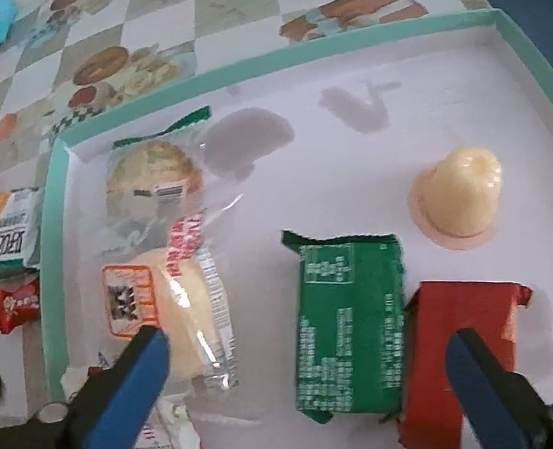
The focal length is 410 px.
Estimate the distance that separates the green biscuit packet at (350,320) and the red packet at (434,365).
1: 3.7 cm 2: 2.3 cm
1

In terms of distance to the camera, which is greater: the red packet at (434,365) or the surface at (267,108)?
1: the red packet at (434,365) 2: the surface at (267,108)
2

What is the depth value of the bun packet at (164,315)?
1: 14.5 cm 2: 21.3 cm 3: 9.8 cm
1

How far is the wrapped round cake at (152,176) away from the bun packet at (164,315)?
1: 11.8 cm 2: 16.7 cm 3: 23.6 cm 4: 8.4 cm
4

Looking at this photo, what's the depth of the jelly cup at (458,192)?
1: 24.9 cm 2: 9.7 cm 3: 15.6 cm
3

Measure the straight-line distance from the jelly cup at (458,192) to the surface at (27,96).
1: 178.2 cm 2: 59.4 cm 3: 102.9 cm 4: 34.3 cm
4

